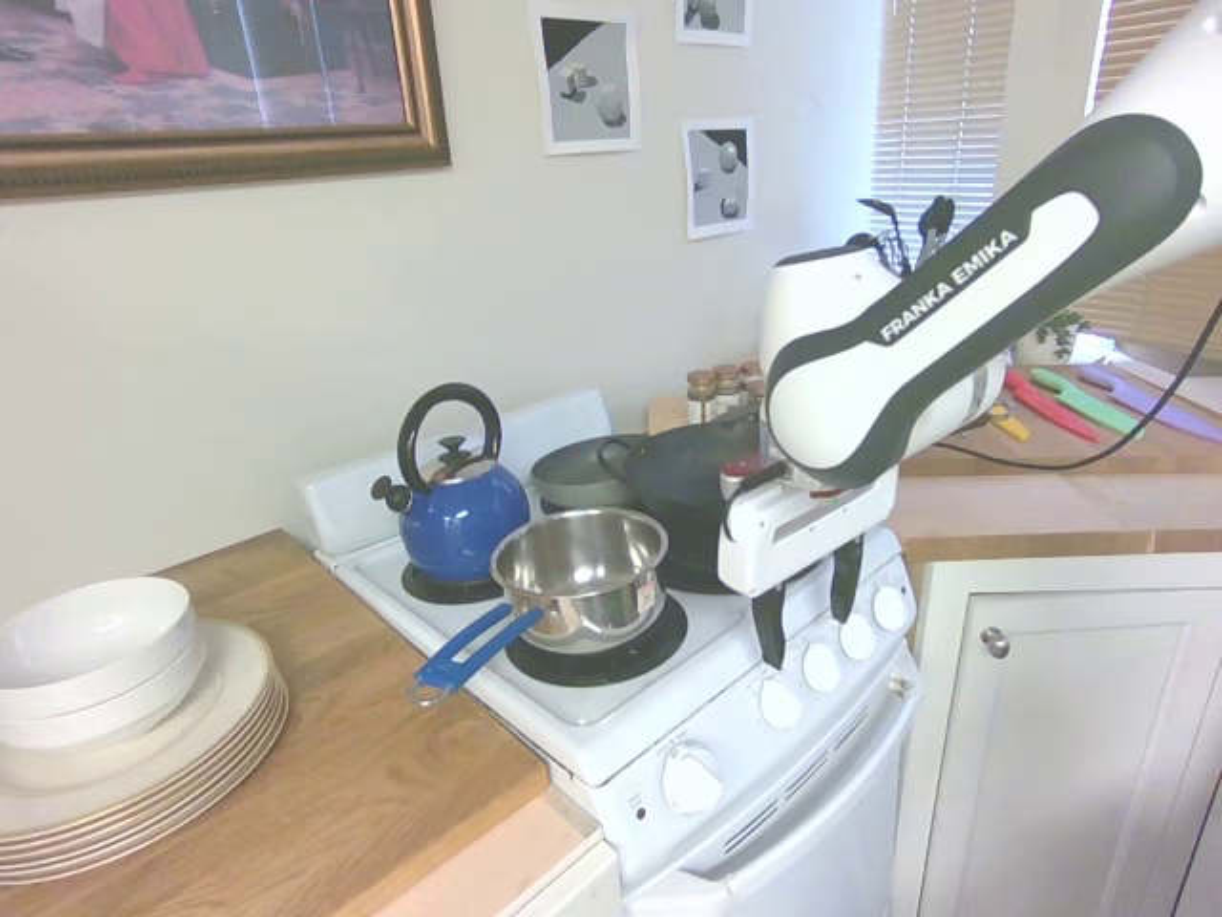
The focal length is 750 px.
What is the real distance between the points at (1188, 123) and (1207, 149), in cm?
1.4
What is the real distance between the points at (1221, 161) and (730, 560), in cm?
38.2
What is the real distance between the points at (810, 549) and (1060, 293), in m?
0.316
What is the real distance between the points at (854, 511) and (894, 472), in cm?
5.4
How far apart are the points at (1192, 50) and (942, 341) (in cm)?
15.5
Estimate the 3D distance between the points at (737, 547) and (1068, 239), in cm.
31.3
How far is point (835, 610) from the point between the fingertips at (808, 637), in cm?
4.1
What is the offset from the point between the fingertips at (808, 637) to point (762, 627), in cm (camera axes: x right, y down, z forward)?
-5.0, -1.7, -3.5
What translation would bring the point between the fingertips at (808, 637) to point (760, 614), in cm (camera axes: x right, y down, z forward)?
-5.3, -3.0, -4.3
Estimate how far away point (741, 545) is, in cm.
58.0
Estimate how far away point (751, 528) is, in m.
0.573
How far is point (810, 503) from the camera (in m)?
0.610
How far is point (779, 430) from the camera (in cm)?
47.4
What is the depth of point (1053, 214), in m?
0.347
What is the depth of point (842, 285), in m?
0.530
